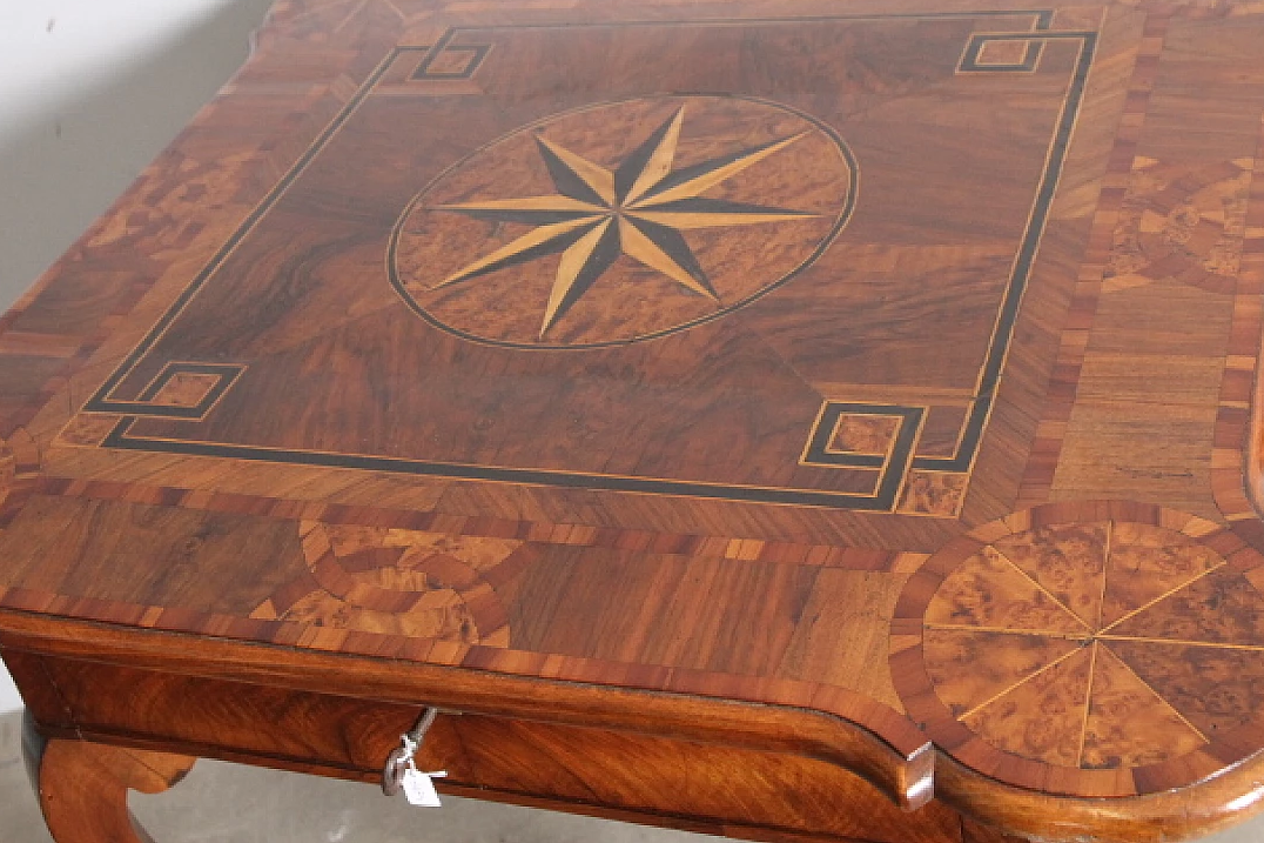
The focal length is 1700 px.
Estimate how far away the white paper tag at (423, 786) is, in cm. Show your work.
Endpoints: (401, 788), (439, 795)
Physical size ≈ 2.7 cm
Size in pixels = sqrt((439 - 401)^2 + (795 - 788)^2) = 39 px
Distance from the camera = focal length * physical size / size in pixels = 1700 * 2.7 / 39 = 117.7 cm
